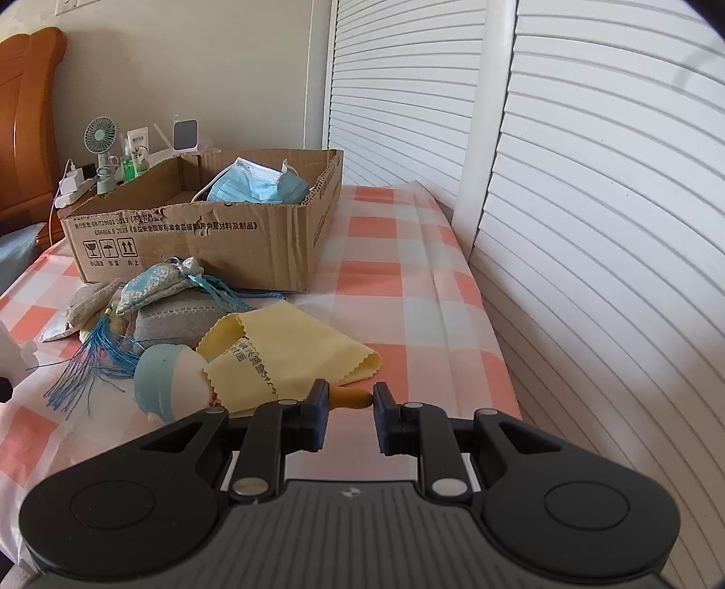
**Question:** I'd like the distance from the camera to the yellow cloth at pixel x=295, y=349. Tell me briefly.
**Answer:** Approximately 8 in.

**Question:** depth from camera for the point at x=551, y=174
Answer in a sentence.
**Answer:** It's roughly 11 in from the lens.

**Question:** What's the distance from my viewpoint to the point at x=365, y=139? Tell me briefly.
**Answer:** Estimated at 29 in.

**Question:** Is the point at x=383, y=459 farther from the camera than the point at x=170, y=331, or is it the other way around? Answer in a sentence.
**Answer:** The point at x=170, y=331 is the farther one.

